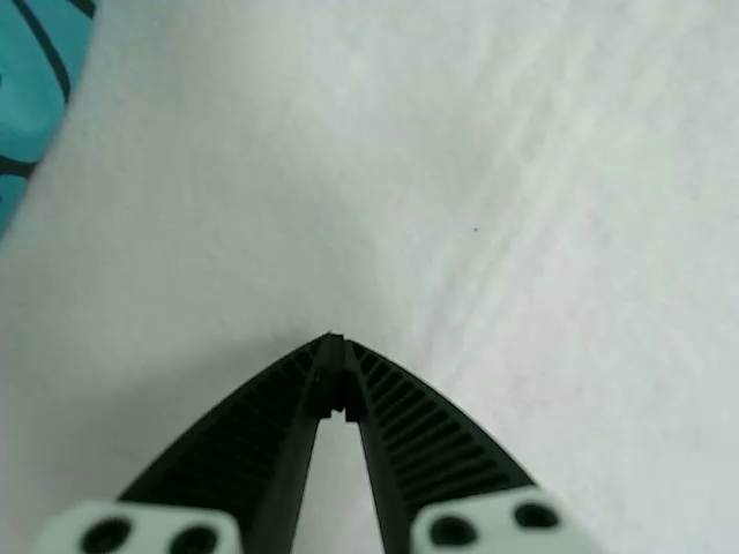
Find the depth of the point at x=583, y=135. (in cm) about 12.3 cm
Range to the point at x=194, y=308? (in cm) about 14.0 cm
Give me the range from the camera to the point at x=105, y=409. (in cm) about 14.6 cm
